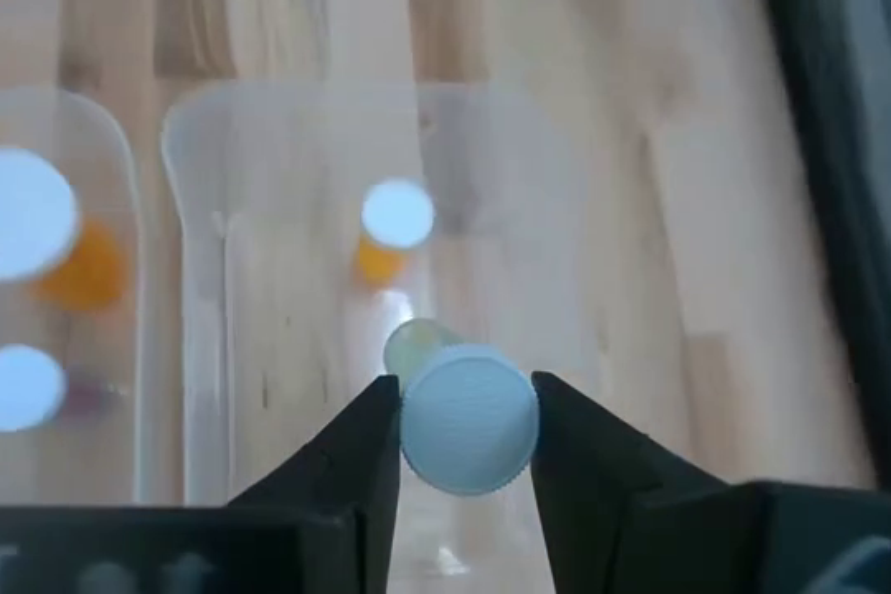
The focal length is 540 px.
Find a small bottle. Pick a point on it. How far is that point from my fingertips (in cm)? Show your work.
Where the fingertips would meet: at (440, 390), depth ~ 10.9 cm
Small bottle: at (398, 205), depth ~ 19.8 cm
Ahead = object depth - fingertip depth = 19.8 - 10.9 = 8.9 cm
Right of the fingertips ~ -0.7 cm
Down from the fingertips ~ -5.4 cm
Distance = sqrt(ahead**2 + right**2 + down**2) = sqrt(8.9**2 + (-0.7)**2 + (-5.4)**2) = 10.4 cm
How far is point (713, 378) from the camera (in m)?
0.28
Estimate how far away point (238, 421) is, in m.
0.24
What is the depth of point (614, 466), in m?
0.07
